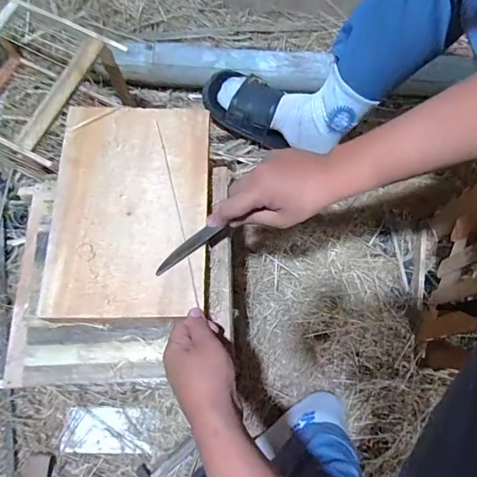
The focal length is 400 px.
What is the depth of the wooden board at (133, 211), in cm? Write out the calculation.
Endpoints: (122, 108), (122, 318)
True size: about 26.4 cm
Size in the image = 318 - 108 = 210 px
Depth = focal length * true size / size in the image = 400 * 26.4 / 210 = 50.3 cm
